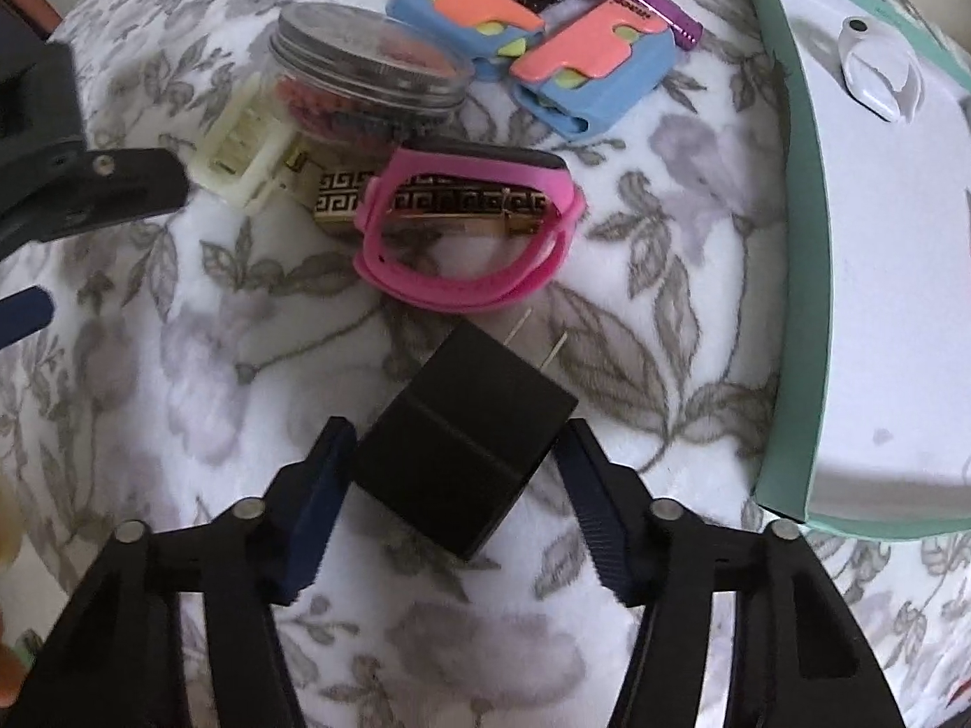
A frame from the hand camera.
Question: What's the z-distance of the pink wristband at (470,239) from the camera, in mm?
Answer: The camera is 142 millimetres from the pink wristband at (470,239).

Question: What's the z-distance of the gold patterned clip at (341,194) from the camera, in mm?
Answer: The camera is 138 millimetres from the gold patterned clip at (341,194).

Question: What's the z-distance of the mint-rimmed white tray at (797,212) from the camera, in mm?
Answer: The camera is 114 millimetres from the mint-rimmed white tray at (797,212).

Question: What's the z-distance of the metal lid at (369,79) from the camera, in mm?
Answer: The camera is 102 millimetres from the metal lid at (369,79).

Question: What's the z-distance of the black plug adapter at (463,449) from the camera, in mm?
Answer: The camera is 101 millimetres from the black plug adapter at (463,449).

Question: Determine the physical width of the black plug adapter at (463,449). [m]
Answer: That'd be about 0.039 metres.

